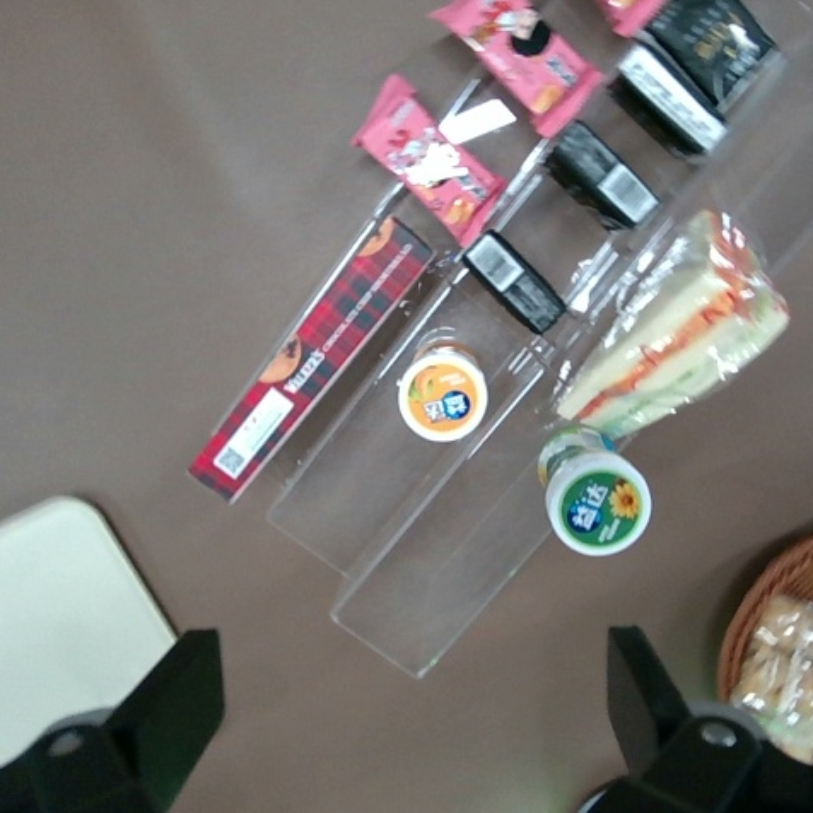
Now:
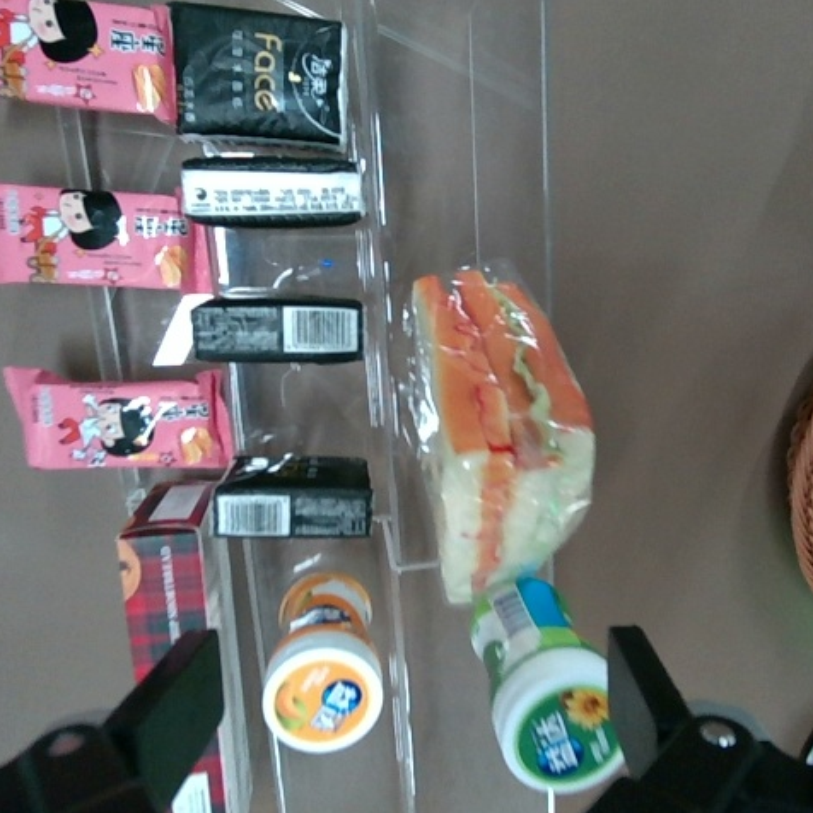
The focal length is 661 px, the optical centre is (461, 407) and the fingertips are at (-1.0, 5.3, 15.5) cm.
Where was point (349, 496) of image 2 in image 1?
[553, 300]
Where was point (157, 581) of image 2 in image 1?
[386, 261]
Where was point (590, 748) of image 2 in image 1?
[602, 527]
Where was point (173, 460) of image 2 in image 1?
[439, 209]
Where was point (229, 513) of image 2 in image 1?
[483, 249]
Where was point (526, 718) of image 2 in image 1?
[589, 475]
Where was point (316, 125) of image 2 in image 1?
[714, 86]
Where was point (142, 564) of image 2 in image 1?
[388, 243]
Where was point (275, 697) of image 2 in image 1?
[421, 370]
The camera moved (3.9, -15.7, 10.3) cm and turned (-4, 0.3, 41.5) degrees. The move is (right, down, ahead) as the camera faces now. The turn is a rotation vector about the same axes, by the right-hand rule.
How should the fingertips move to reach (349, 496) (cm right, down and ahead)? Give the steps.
In image 1: (553, 300)
Lens distortion: small
Without the rotation = (553, 300) rotated by (4, -0.3, -41.5) degrees = (440, 222)
Disparity in y = 222 - 496 = -274 px
Pixels from centre = 222 - 407 = -185 px
Depth = (focal length · move down - pixels from centre · move ahead) / disparity = (661 · (-15.7) - (-185) · 10.3) / (-274) = (-10377.7 - (-1905.5)) / (-274) = -8472.2 / (-274) = 30.9 cm
Right of the camera = (x - centre x) · depth / focal length = (349 - 461) · 30.9 / 661 = -5.2 cm
Down from the camera = (y - centre y) · depth / focal length = (496 - 407) · 30.9 / 661 = 4.2 cm
From the fingertips = (right, down, depth) - fingertips = (-5.2, 4.2, 30.9) - (-1.0, 5.3, 15.5) = (-4.2, -1.1, 15.4) cm
Is that point where the fingertips would close? no
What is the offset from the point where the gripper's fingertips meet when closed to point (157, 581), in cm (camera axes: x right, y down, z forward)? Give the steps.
In image 1: (386, 261)
Lens distortion: small
Without the rotation = (386, 261) rotated by (4, -0.3, -41.5) degrees = (286, 305)
Disparity in y = 305 - 581 = -276 px
Pixels from centre = 305 - 407 = -102 px
Depth = (focal length · move down - pixels from centre · move ahead) / disparity = (661 · (-15.7) - (-102) · 10.3) / (-276) = (-10377.7 - (-1050.6)) / (-276) = -9327.1 / (-276) = 33.8 cm
Right of the camera = (x - centre x) · depth / focal length = (157 - 461) · 33.8 / 661 = -15.5 cm
Down from the camera = (y - centre y) · depth / focal length = (581 - 407) · 33.8 / 661 = 8.9 cm
From the fingertips = (right, down, depth) - fingertips = (-15.5, 8.9, 33.8) - (-1.0, 5.3, 15.5) = (-14.5, 3.6, 18.3) cm
Is that point where the fingertips would close? no
